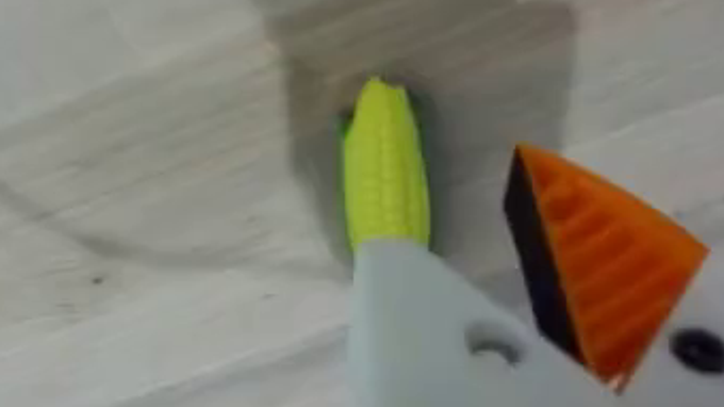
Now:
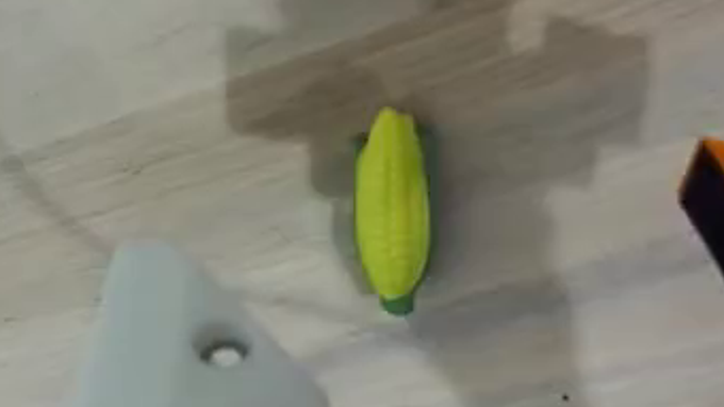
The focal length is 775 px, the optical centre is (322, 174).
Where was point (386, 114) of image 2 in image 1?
[374, 85]
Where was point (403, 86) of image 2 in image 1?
[394, 49]
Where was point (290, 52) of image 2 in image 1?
[259, 15]
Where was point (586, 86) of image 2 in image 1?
[608, 37]
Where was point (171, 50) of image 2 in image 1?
[118, 20]
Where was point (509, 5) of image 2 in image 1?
out of view
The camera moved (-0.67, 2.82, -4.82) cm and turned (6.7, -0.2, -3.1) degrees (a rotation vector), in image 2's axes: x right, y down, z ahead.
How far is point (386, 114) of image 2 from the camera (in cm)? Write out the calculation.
Same point in image 1: (374, 85)
Lens distortion: small
Corrected for the turn = (374, 85) rotated by (-6.7, 0.2, 3.1) degrees = (379, 179)
Disparity in y = 179 - 114 = 65 px
Pixels from centre = 179 - 174 = 5 px
Depth = (focal length * move down - pixels from centre * move ahead) / disparity = (775 * 2.82 - 5 * (-4.82)) / 65 = (2185.5 - (-24.1)) / 65 = 2209.6 / 65 = 34.0 cm
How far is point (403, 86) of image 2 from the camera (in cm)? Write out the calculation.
Same point in image 1: (394, 49)
Lens distortion: small
Corrected for the turn = (394, 49) rotated by (-6.7, 0.2, 3.1) degrees = (400, 145)
Disparity in y = 145 - 86 = 59 px
Pixels from centre = 145 - 174 = -29 px
Depth = (focal length * move down - pixels from centre * move ahead) / disparity = (775 * 2.82 - (-29) * (-4.82)) / 59 = (2185.5 - 139.78) / 59 = 2045.72 / 59 = 34.7 cm
